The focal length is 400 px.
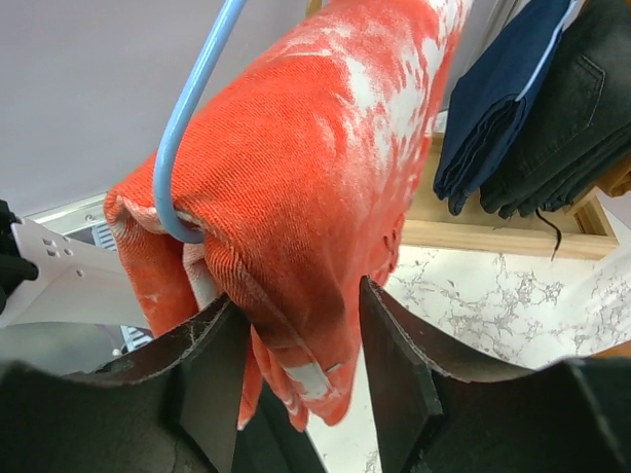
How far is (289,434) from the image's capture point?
501 millimetres

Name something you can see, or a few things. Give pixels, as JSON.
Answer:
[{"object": "hanger", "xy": [193, 88]}, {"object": "trousers", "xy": [322, 160]}]

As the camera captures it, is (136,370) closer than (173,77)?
Yes

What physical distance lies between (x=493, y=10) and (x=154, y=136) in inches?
28.22

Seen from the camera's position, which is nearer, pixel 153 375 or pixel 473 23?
pixel 153 375

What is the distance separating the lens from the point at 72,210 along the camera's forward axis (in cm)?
64.8

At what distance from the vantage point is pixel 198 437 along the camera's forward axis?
0.261 ft

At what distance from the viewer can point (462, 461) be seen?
0.06m

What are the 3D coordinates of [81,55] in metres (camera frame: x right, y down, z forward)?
(-0.293, -0.228, 0.492)

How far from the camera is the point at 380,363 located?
108mm

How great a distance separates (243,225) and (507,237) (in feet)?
2.10

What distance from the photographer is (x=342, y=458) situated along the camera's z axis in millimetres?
492

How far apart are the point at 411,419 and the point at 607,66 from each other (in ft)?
1.74

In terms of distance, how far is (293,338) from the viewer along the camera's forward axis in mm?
137

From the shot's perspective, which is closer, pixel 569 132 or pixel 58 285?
pixel 58 285

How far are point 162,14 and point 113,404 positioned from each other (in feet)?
1.88

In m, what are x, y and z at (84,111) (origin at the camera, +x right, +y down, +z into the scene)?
(-0.322, -0.174, 0.550)

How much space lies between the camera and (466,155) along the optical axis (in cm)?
51.6
